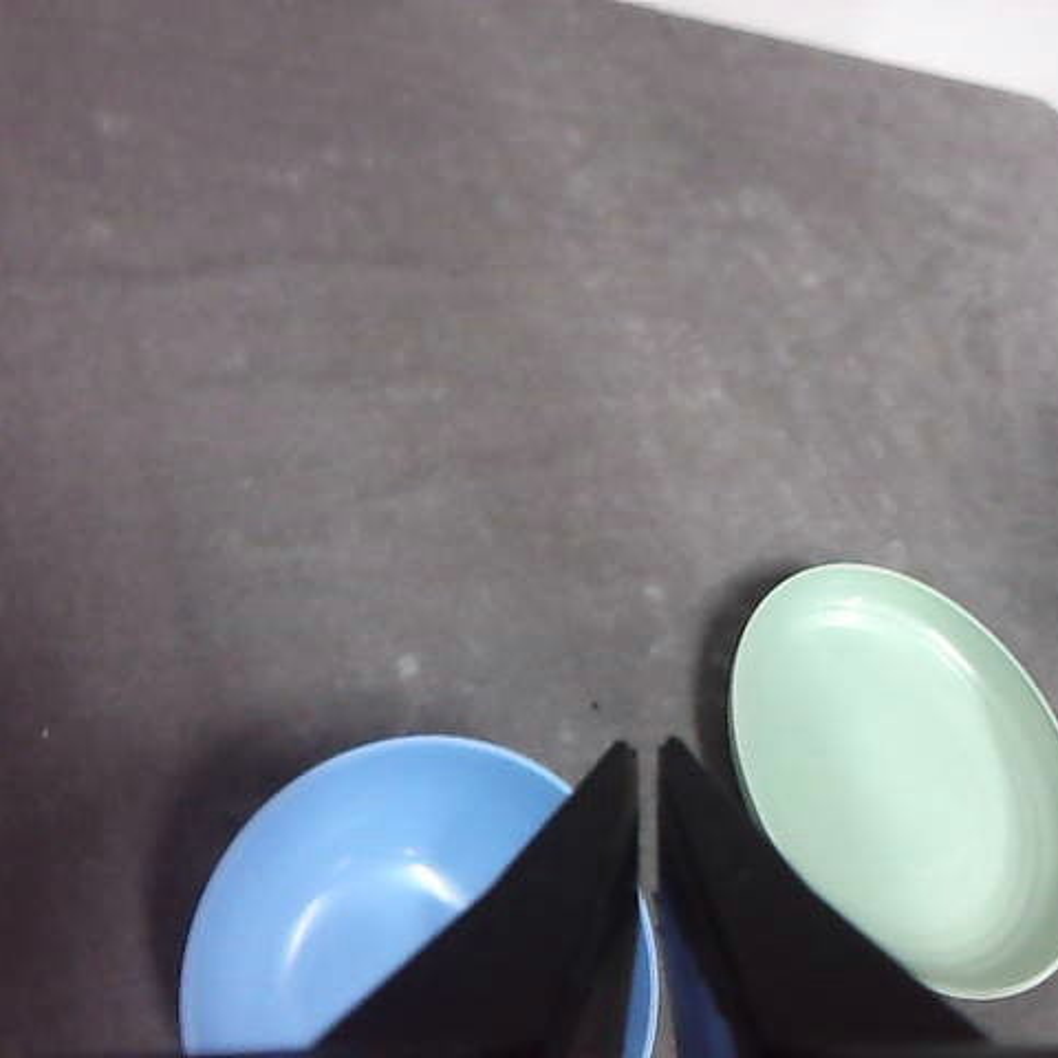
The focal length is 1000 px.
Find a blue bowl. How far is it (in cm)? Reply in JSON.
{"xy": [384, 838], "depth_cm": 33.5}
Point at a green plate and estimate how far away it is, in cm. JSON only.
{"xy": [904, 761], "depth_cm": 47.2}
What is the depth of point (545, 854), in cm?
9.3
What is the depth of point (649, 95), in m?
0.70
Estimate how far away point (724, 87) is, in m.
0.76
